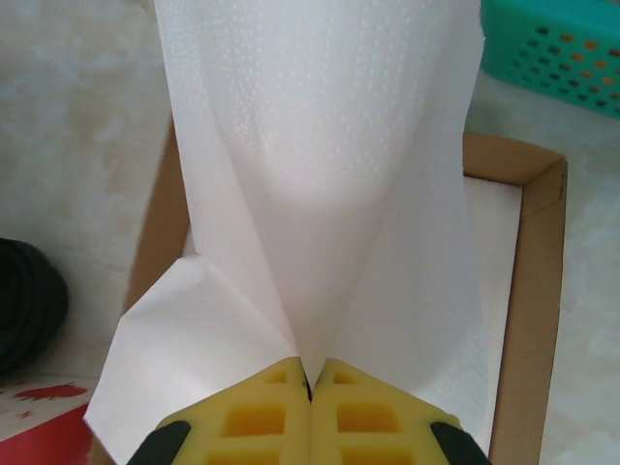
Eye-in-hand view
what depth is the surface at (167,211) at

234mm, roughly.

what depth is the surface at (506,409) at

207mm, roughly.

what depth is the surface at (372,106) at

71mm, roughly.

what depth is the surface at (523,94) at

241mm, roughly.

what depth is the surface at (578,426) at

212mm, roughly.

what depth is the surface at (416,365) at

120mm, roughly.

